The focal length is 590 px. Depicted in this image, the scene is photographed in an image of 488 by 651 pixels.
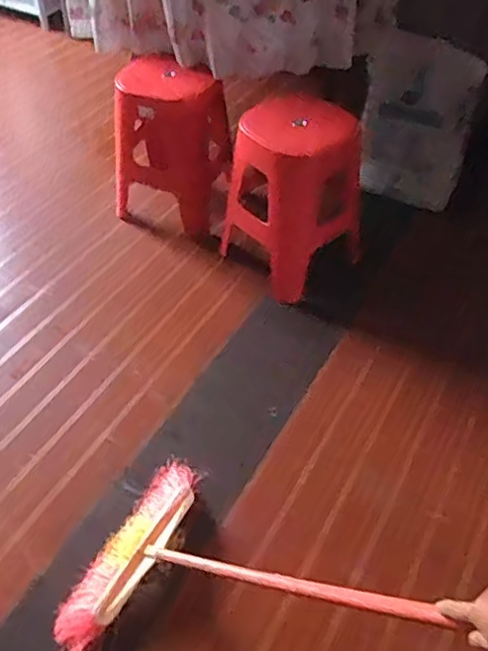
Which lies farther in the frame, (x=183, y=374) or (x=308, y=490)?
(x=183, y=374)

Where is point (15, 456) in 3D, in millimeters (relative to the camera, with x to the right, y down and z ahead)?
(-559, 316, 1431)

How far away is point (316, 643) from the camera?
1.204 m

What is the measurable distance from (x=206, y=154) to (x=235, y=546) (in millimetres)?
1293

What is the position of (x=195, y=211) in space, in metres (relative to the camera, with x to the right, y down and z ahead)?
(-0.157, -0.367, 1.858)

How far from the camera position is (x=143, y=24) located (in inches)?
71.94

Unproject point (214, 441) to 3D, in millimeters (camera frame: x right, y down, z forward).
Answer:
(-75, 282, 1451)

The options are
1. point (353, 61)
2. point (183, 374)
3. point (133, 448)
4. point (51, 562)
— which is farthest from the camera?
point (353, 61)

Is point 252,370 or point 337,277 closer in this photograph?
point 252,370

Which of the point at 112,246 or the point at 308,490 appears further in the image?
the point at 112,246

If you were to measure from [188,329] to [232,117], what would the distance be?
0.781m

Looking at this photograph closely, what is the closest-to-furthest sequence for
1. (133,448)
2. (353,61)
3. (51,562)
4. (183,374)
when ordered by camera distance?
(51,562) < (133,448) < (183,374) < (353,61)

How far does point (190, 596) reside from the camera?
47.13 inches

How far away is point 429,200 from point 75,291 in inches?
47.78

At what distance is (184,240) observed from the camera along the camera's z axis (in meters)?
1.882

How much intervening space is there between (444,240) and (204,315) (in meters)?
1.012

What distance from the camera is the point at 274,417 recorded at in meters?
1.530

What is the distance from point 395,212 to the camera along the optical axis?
199.7 centimetres

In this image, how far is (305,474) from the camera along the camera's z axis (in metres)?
1.388

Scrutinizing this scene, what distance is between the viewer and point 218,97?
6.261 ft

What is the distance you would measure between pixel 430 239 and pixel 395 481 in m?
1.050

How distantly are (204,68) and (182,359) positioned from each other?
949 mm

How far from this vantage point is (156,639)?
1.164 m
